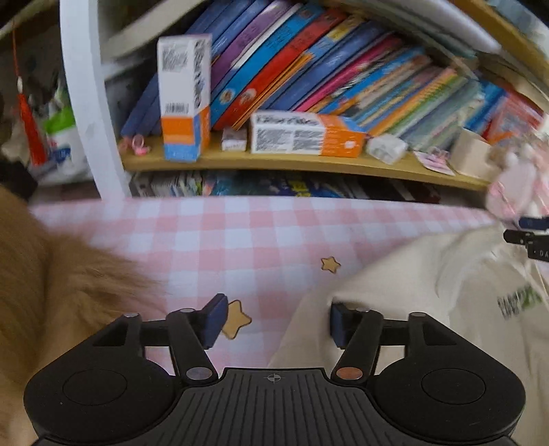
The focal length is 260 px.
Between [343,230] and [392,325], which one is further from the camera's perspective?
[343,230]

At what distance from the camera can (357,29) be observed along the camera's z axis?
0.787 feet

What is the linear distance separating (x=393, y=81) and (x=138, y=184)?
395 mm

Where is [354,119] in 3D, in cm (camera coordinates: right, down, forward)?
(11.7, -17.4, 34.1)

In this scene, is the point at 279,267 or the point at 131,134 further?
the point at 131,134

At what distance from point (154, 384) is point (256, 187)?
0.358 m

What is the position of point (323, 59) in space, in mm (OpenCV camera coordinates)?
(62, -230, 272)

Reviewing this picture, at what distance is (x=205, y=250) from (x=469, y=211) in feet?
1.362

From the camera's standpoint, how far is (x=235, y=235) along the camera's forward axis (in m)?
0.259

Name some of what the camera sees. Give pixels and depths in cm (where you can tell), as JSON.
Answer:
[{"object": "tan furry mass", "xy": [45, 292]}, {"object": "cream garment", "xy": [428, 292]}, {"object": "pink-and-white checked tabletop", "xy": [240, 240], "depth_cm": 25.5}]

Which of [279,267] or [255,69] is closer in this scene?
[279,267]

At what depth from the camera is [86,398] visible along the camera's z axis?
0.040m

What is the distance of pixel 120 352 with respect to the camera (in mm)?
62

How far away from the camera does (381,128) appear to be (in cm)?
34.5

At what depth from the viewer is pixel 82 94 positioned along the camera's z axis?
18.5 centimetres

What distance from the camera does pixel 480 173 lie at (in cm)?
35.3

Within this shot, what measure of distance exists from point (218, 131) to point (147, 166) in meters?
0.108

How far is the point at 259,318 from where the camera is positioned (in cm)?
19.9
